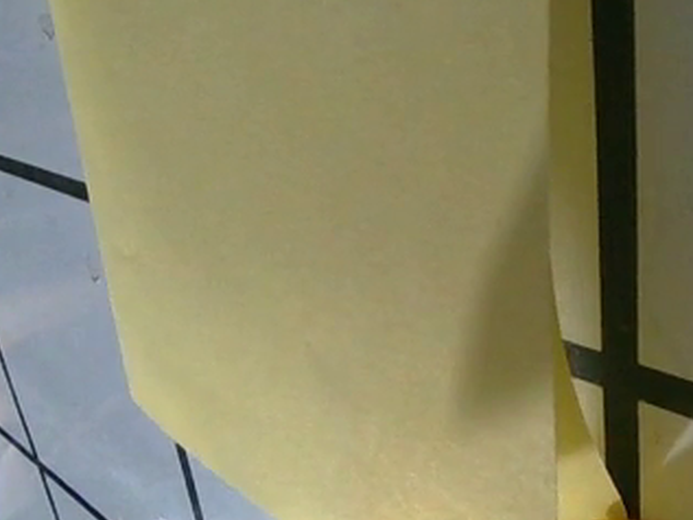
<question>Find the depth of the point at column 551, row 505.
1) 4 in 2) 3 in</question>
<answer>1</answer>
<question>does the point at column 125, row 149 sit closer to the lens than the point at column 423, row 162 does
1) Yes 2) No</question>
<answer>2</answer>
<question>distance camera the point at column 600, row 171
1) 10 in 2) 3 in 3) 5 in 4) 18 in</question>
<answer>2</answer>
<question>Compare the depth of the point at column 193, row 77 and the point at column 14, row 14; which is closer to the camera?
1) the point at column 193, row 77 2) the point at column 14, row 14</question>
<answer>1</answer>
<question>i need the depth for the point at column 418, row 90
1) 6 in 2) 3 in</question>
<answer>2</answer>
